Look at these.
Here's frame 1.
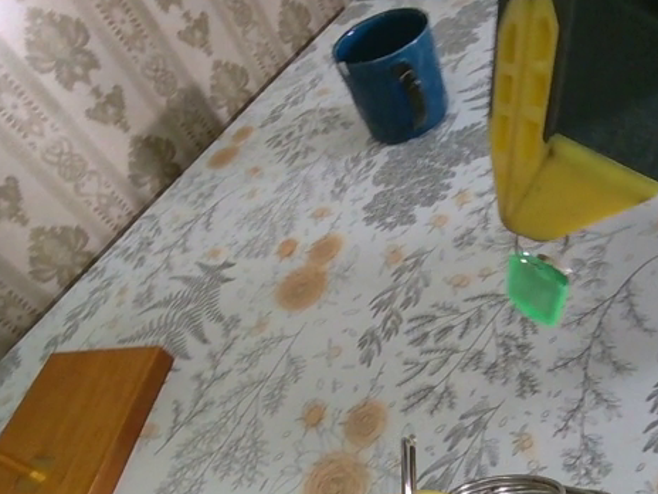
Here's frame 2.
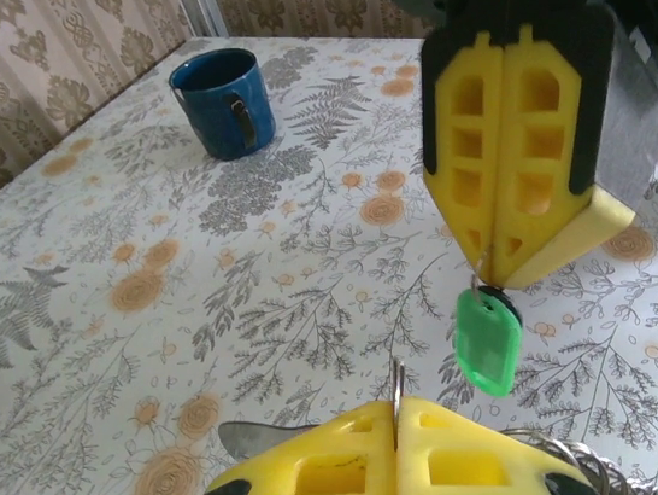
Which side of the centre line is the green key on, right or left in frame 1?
Right.
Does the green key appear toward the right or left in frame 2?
Right.
